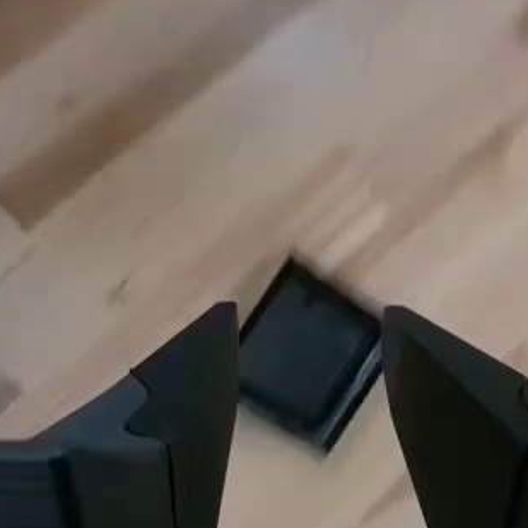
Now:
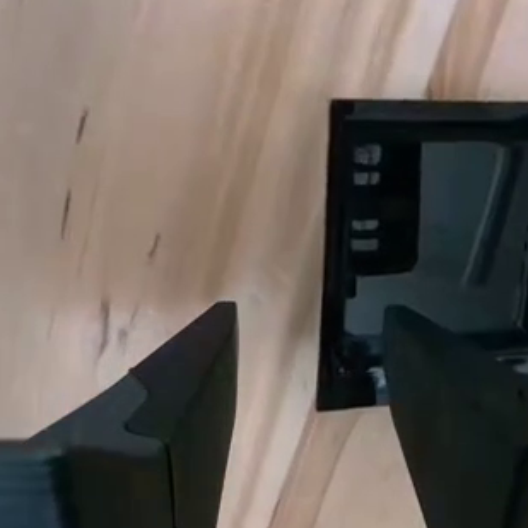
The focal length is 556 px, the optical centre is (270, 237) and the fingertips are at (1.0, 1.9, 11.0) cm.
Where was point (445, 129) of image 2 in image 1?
[331, 293]
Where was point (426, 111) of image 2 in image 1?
[328, 287]
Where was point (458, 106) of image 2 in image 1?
[339, 295]
